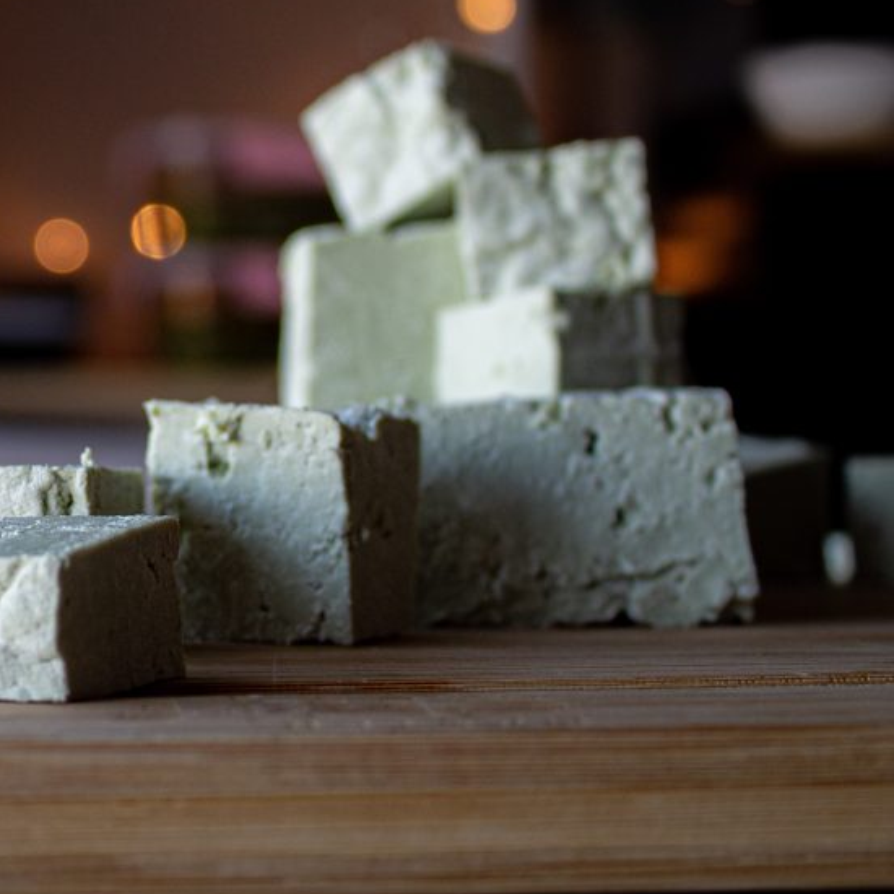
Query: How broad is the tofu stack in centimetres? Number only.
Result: 5.8
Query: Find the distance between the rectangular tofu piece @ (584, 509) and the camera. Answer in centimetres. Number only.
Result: 34.8
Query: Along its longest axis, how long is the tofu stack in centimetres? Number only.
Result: 9.4
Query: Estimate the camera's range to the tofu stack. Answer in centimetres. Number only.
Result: 37.2
